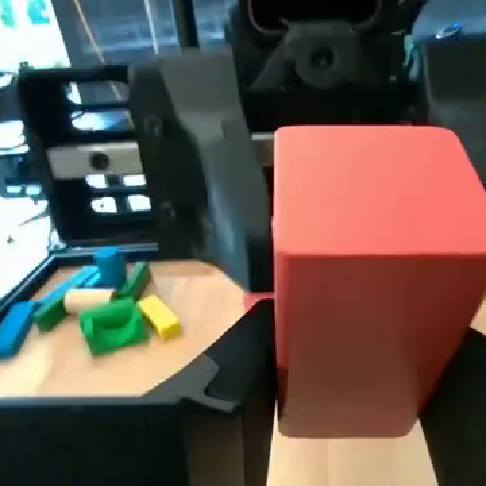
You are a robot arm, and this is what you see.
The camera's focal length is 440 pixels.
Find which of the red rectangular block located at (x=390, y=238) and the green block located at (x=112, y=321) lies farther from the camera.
The green block is more distant.
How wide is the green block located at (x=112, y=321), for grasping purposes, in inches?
2.4 in or so.
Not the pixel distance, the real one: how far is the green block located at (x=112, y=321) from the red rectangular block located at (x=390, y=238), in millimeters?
approx 479 mm
